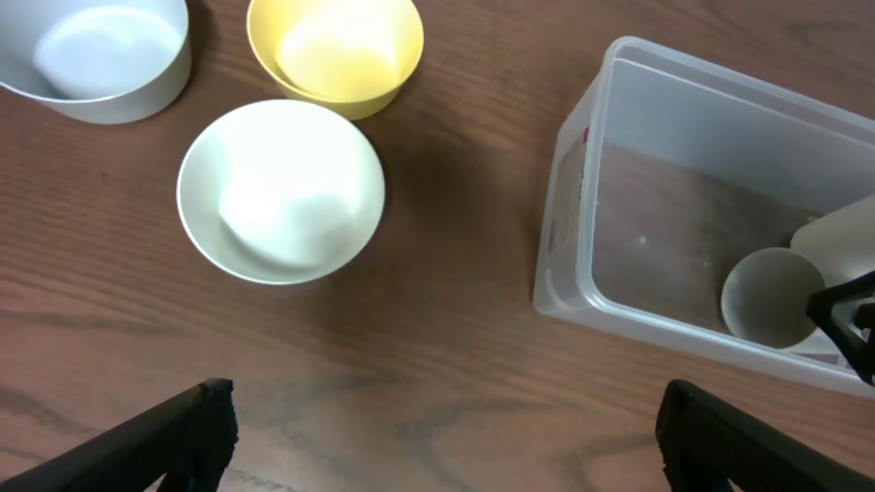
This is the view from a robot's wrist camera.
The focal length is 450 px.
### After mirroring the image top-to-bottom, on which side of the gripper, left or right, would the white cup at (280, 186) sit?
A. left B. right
A.

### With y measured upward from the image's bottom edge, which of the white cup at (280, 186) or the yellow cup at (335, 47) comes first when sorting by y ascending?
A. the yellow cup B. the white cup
B.

